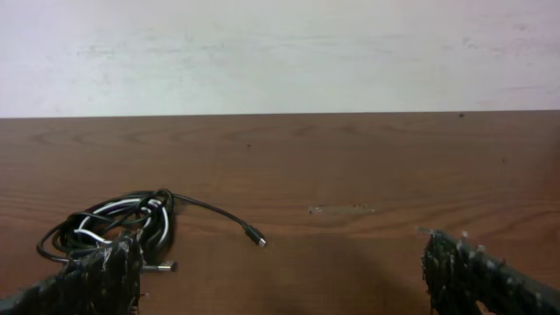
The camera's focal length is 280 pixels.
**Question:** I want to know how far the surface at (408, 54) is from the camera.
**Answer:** 52.2 centimetres

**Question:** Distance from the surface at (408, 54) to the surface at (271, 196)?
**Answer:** 37.7 centimetres

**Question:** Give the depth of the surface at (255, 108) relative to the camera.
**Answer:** 59.7 centimetres

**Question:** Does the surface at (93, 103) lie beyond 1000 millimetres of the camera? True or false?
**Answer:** false

